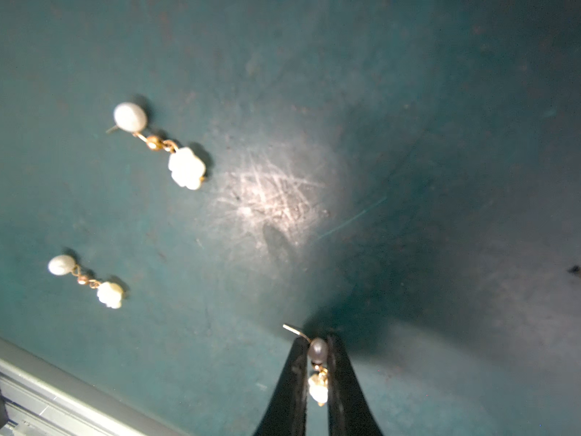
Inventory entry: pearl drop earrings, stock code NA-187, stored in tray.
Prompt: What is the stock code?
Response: The stock code is NA-187.

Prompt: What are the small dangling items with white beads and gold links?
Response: Drop earrings

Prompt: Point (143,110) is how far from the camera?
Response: 8 centimeters.

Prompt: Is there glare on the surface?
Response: Yes, a bright patch of glare shows up scratches near the middle of the surface.

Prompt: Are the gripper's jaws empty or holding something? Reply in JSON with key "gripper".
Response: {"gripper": "holding something"}

